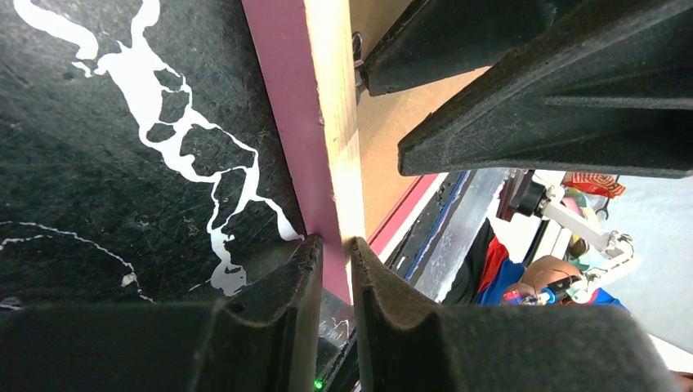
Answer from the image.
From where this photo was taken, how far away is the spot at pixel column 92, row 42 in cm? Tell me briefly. 6.1 cm from the camera.
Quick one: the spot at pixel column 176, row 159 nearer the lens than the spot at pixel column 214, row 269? yes
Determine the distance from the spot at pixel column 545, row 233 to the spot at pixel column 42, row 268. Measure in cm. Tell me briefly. About 240.1 cm apart.
